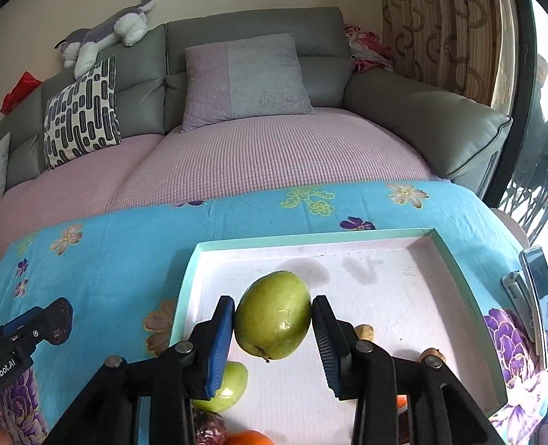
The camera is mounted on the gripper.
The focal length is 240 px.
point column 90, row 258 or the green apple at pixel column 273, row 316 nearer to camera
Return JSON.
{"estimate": "green apple at pixel column 273, row 316"}
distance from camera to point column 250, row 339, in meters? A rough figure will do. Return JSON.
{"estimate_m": 0.10}
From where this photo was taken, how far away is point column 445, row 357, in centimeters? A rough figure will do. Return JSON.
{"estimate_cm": 16}
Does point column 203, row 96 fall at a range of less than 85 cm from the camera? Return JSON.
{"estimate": true}
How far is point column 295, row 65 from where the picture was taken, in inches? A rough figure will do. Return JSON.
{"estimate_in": 26}
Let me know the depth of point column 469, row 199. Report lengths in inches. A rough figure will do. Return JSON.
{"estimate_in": 14}
